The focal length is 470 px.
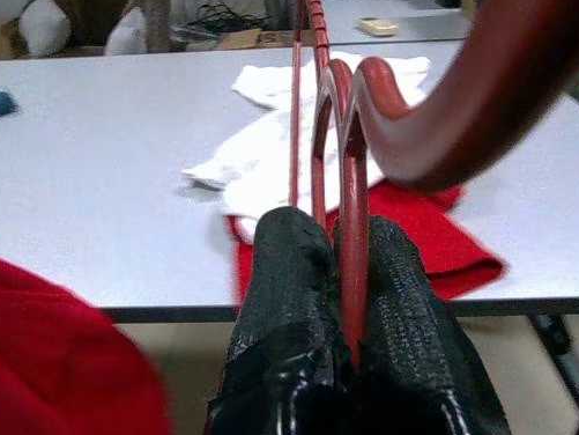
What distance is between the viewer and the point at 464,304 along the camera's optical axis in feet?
1.002

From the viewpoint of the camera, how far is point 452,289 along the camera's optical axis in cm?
30.7

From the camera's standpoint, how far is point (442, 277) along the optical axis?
1.030 ft

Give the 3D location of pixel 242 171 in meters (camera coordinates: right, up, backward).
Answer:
(-0.041, 0.040, -0.411)

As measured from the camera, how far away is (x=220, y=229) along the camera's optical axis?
0.390 meters

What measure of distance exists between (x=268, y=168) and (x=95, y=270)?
6.30 inches

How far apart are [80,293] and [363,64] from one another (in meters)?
0.314

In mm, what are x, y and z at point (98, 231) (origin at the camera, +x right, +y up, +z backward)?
(-161, -12, -398)

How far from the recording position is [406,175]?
0.061m

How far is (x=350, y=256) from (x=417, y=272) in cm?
1.1

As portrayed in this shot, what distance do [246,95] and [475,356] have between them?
636 millimetres

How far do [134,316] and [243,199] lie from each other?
120 mm

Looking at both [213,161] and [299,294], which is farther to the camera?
[213,161]

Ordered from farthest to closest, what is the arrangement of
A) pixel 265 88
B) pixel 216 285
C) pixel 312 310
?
pixel 265 88, pixel 216 285, pixel 312 310

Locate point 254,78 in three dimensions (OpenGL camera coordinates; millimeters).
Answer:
(-54, 218, -723)

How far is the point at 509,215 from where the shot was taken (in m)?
0.386

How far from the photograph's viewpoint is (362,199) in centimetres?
7.7

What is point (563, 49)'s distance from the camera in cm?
5.1

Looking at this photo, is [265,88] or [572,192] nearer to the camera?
[572,192]

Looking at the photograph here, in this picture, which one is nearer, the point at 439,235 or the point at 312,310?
the point at 312,310

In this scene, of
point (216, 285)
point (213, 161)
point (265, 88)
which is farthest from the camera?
point (265, 88)

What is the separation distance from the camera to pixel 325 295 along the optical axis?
0.067 meters
